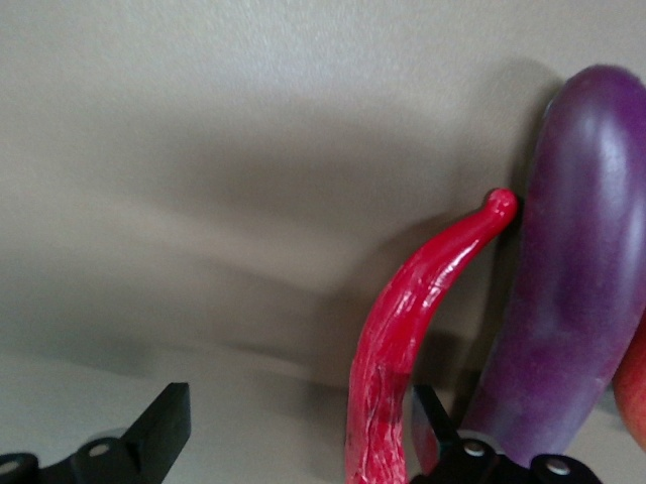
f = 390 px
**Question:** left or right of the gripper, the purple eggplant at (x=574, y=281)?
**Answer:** right

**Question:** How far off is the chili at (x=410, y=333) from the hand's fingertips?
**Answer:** 0.054 metres

